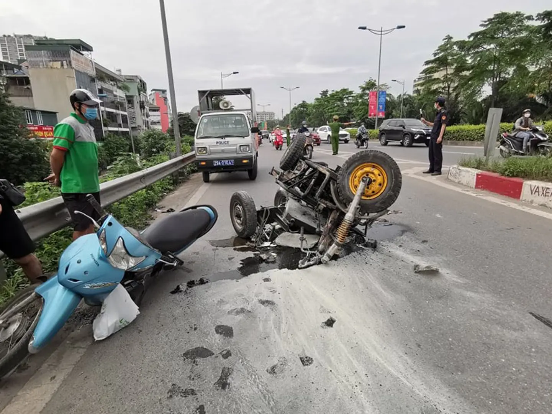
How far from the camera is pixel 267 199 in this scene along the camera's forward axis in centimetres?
703

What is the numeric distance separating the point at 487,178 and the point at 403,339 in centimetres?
580

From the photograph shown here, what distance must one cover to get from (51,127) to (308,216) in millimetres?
31654

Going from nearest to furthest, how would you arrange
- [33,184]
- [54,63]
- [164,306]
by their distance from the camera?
[164,306], [33,184], [54,63]

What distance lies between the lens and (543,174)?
5805 millimetres

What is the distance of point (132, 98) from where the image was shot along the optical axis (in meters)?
66.4

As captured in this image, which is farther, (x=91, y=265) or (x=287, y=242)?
(x=287, y=242)

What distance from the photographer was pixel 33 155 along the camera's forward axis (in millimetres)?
15742

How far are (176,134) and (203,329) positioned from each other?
1126 centimetres

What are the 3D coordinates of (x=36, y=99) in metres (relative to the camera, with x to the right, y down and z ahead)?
(-30.60, -13.71, 43.00)

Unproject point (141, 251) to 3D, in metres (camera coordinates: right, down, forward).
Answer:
(-1.00, 0.33, 2.51)

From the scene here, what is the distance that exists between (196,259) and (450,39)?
3718 cm

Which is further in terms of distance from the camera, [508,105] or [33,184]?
[508,105]

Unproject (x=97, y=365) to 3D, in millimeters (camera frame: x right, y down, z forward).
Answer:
(-1162, 1033, 2191)

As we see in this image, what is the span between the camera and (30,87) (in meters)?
43.1

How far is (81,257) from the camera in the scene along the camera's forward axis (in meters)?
2.36

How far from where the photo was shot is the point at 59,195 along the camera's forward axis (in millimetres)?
4852

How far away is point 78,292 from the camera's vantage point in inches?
91.8

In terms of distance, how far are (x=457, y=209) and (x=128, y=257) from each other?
16.8ft

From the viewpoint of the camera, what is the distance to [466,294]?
2855mm

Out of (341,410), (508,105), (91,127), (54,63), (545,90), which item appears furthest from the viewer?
(54,63)

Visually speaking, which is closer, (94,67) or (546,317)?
(546,317)

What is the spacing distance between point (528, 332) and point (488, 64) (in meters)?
31.0
